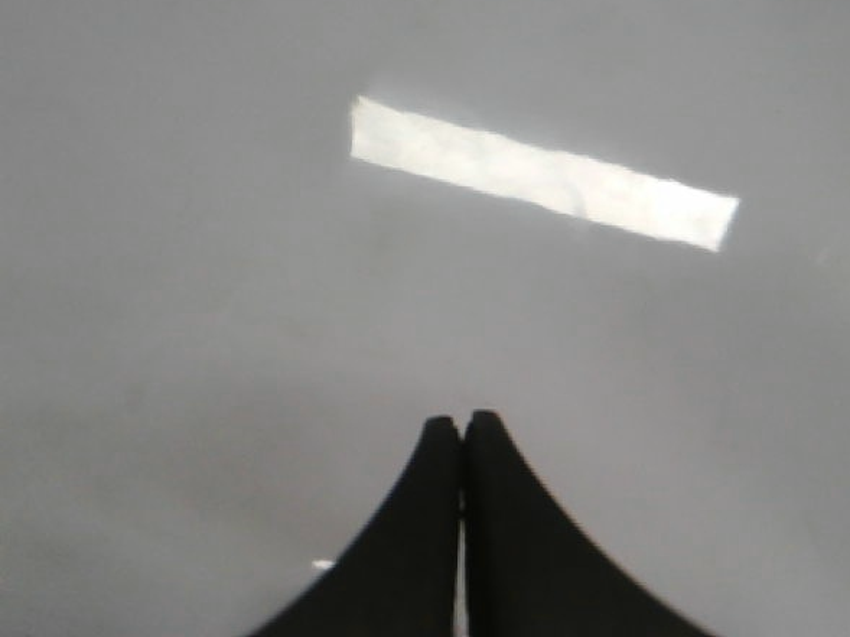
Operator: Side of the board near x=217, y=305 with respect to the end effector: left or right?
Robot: Left
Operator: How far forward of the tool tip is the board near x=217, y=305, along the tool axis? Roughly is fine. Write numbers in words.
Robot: Three inches
